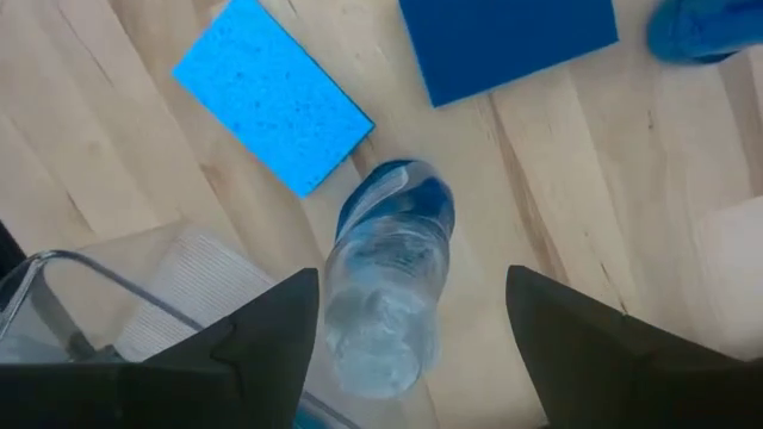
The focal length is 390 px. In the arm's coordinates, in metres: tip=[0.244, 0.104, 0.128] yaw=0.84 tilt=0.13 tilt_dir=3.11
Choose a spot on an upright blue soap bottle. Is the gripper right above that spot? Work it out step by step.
Upright blue soap bottle: at (388, 292)
Going straight down, the gripper lands at: (415, 282)
Gap right in the image ≈ -0.007 m
Gap up in the image ≈ 0.000 m
Image right, in the arm's axes = (cos(yaw), sin(yaw)) = (cos(0.84), sin(0.84)) = (0.667, 0.745)
Image up, in the arm's axes = (-sin(yaw), cos(yaw)) = (-0.745, 0.667)
Move = gap right * image right + gap up * image up = -0.007 * (0.667, 0.745) + 0.000 * (-0.745, 0.667) = (-0.005, -0.005) m
New position = tip + move = (0.244, 0.104) + (-0.005, -0.005) = (0.239, 0.099) m
Distance to move = sqrt((-0.005)^2 + (-0.005)^2) = 0.007 m
Lined up (within 0.02 m)? 0.007 < 0.02, so yes
